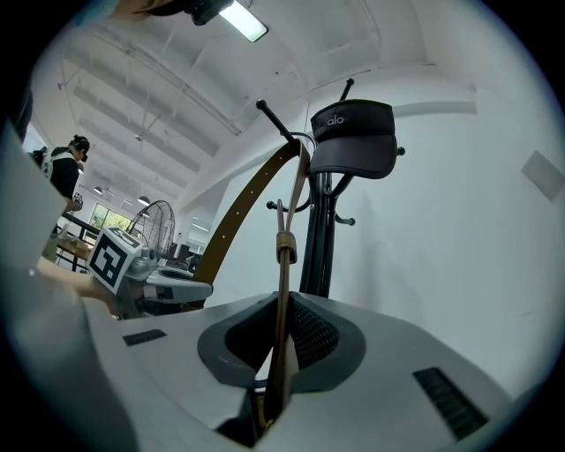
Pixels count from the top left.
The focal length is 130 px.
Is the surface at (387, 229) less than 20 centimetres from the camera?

No.

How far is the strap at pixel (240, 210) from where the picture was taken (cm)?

About 21.3 centimetres.

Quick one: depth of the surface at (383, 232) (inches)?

About 16.1 inches.

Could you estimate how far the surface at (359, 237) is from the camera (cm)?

About 45.5 centimetres.

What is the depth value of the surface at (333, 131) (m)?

About 0.168 metres.

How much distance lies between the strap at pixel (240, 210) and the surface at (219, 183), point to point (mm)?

About 1700 millimetres.

